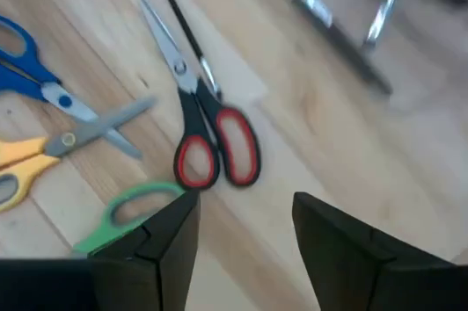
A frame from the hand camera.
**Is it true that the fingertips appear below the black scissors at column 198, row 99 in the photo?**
yes

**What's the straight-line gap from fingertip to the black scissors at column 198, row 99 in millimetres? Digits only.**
159

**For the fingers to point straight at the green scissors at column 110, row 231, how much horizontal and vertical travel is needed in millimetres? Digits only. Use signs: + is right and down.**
(-105, 92)

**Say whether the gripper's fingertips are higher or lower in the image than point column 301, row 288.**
higher

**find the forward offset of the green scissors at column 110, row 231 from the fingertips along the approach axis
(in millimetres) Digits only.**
110

